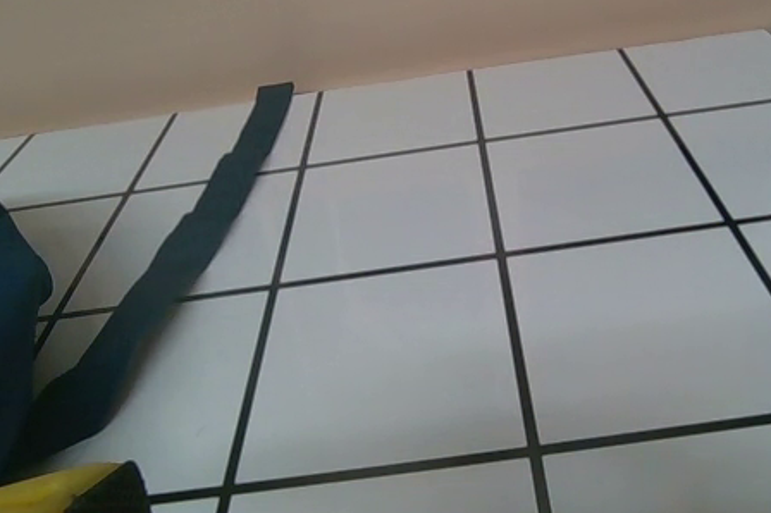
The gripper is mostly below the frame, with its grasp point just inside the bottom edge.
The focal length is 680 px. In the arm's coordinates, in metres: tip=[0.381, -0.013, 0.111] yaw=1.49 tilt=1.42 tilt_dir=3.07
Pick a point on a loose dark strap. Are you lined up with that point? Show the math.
Loose dark strap: pixel (191, 241)
Going straight down, the gripper lands: below the image
Gap right in the image: about -0.145 m
Gap up in the image: about 0.212 m
Image right, in the arm's axes = (cos(yaw), sin(yaw)) = (cos(1.49), sin(1.49)) = (0.081, 0.997)
Image up, in the arm's axes = (-sin(yaw), cos(yaw)) = (-0.997, 0.081)
Move = gap right * image right + gap up * image up = -0.145 * (0.081, 0.997) + 0.212 * (-0.997, 0.081) = (-0.223, -0.127) m
Goal = tip + move = (0.381, -0.013) + (-0.223, -0.127) = (0.158, -0.140) m
Length of the move = sqrt((-0.223)^2 + (-0.127)^2) = 0.257 m
Lined up (within 0.02 m)? 0.257 >= 0.02, so no
